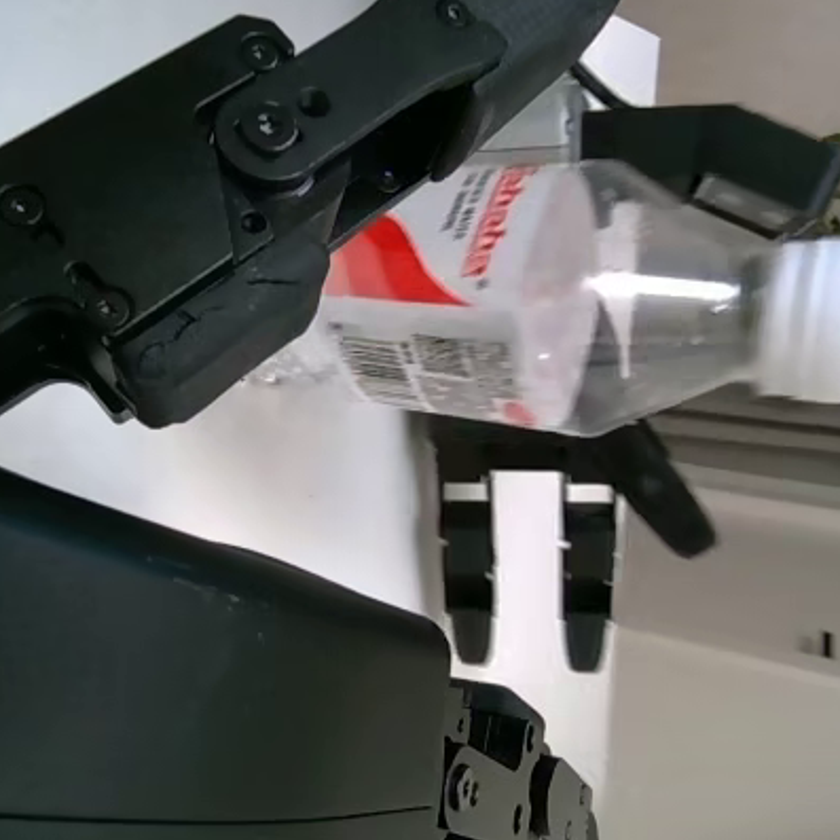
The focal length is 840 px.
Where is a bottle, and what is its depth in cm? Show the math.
Location: (549, 297)
Edge pixels: (558, 430), (599, 162)
Span in pixels = sqrt((599 - 558)**2 + (430 - 162)**2) = 271 px
Actual span ~ 6.3 cm
Depth = focal length * actual span / span in pixels = 840 * 6.3 / 271 = 19.5 cm
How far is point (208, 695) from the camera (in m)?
0.066
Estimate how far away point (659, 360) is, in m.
0.184
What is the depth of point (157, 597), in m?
0.063
